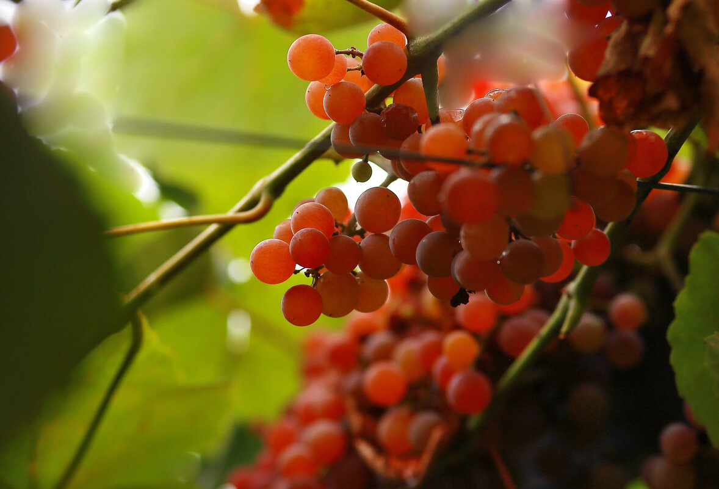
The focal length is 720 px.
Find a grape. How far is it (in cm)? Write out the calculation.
Position in the image: (469, 196)
Endpoints: (442, 186), (496, 206)
Size in the image = √((496 - 442)² + (206 - 186)²) = 58 px
True size ≈ 1.4 cm
Distance from the camera = focal length · true size / size in the image = 720 · 1.4 / 58 = 17.4 cm
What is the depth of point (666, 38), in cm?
16.7
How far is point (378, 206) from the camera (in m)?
0.204
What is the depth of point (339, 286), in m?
0.208
